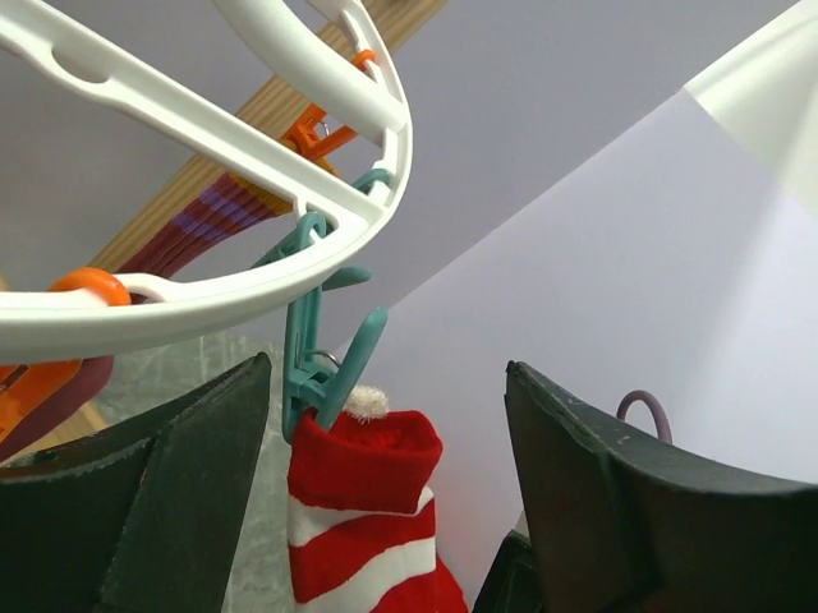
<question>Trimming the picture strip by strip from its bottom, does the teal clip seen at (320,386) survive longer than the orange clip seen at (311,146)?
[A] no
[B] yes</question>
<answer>A</answer>
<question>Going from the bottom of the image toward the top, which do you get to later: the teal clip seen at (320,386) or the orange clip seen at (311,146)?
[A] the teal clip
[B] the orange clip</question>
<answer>B</answer>
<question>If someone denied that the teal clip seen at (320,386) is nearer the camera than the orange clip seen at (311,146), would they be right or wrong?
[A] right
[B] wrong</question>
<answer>B</answer>
